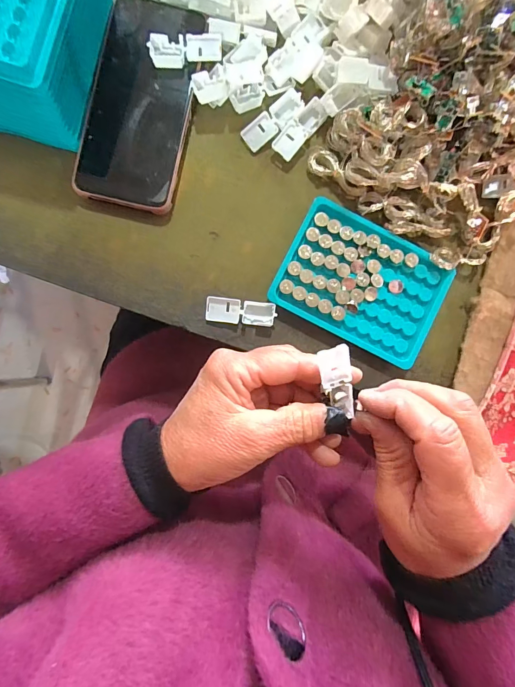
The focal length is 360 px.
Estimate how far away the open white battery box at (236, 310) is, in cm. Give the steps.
Edge pixels: (205, 308), (276, 316)
Actual size ≈ 5.8 cm
Size in pixels = √((276 − 205)² + (316 − 308)²) = 71 px
Depth = focal length × actual size / size in pixels = 360 × 5.8 / 71 = 29.4 cm
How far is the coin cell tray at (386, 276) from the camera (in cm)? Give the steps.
Edge pixels: (289, 246), (434, 320)
Actual size ≈ 13.3 cm
Size in pixels = √((434 − 289)² + (320 − 246)²) = 163 px
Depth = focal length × actual size / size in pixels = 360 × 13.3 / 163 = 29.4 cm
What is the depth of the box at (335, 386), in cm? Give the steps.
Edge pixels: (337, 345), (351, 419)
Actual size ≈ 4.8 cm
Size in pixels = √((351 − 337)² + (419 − 345)²) = 75 px
Depth = focal length × actual size / size in pixels = 360 × 4.8 / 75 = 23.0 cm
